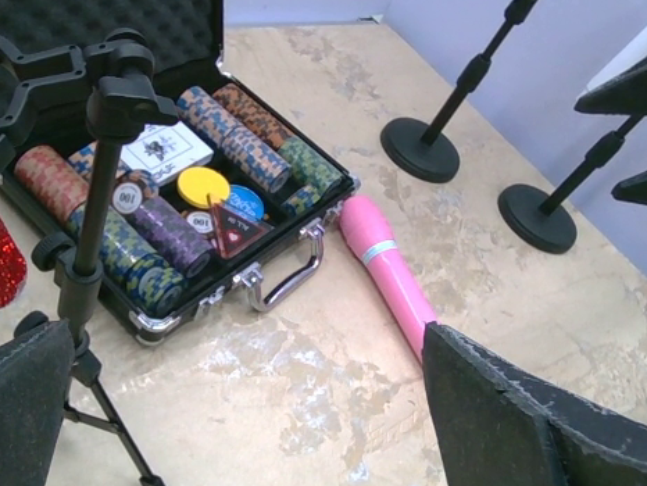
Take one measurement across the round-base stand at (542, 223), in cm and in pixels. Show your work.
Actual size: about 10.7 cm
Opposite edges: (503, 190), (570, 246)
Size in the image = sqrt((570 - 503)^2 + (246 - 190)^2) = 87 px
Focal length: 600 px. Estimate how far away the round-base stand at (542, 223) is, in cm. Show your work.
Distance = focal length * actual size / size in the image = 600 * 10.7 / 87 = 73.8 cm
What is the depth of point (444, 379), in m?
0.13
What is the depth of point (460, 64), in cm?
95.7
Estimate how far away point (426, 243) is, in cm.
66.4
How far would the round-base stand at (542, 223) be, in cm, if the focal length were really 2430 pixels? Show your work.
Distance = focal length * actual size / size in the image = 2430 * 10.7 / 87 = 298.9 cm
